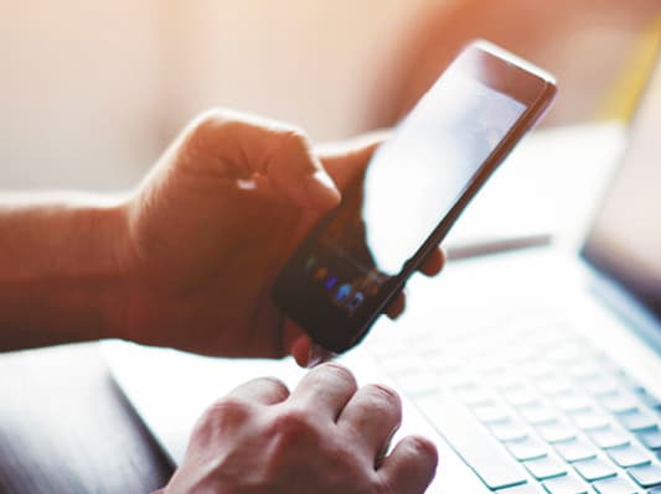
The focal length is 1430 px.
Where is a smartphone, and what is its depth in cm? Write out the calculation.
Pixel: (411, 195)
Edge pixels: (303, 327), (521, 61)
Apparent span = √((521 − 303)² + (327 − 61)²) = 344 px
True span ≈ 13.5 cm
Depth = focal length × true span ÷ apparent span = 1430 × 13.5 ÷ 344 = 56.1 cm
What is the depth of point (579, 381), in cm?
56.0
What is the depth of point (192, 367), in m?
0.560
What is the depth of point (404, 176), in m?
0.574
